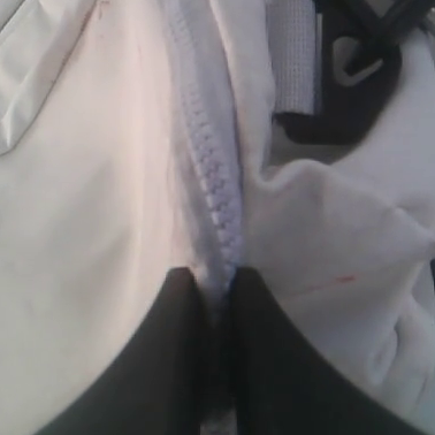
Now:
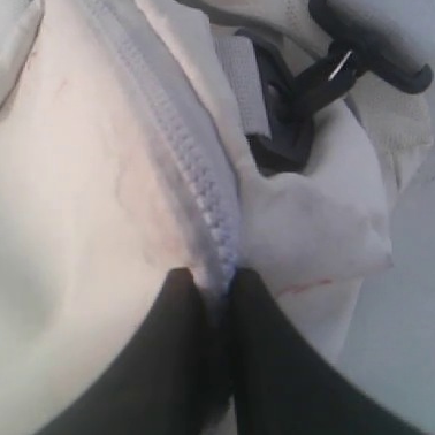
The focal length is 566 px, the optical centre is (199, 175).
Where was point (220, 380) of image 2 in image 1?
on the gripper
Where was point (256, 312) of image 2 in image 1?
on the gripper
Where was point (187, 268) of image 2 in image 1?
moved
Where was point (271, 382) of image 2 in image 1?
on the gripper
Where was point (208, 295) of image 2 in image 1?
on the gripper
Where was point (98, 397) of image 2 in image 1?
on the gripper
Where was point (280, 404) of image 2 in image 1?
on the gripper
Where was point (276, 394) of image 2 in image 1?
on the gripper
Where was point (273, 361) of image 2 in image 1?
on the gripper
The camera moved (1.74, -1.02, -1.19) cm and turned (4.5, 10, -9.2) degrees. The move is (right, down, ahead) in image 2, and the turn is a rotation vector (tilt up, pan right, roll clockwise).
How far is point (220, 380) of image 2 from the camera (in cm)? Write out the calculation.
In image 1: it moves with the camera, so can't triangulate
Estimated depth ≈ 10.5 cm
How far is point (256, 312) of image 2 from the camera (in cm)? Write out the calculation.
In image 1: it moves with the camera, so can't triangulate
Estimated depth ≈ 9.6 cm
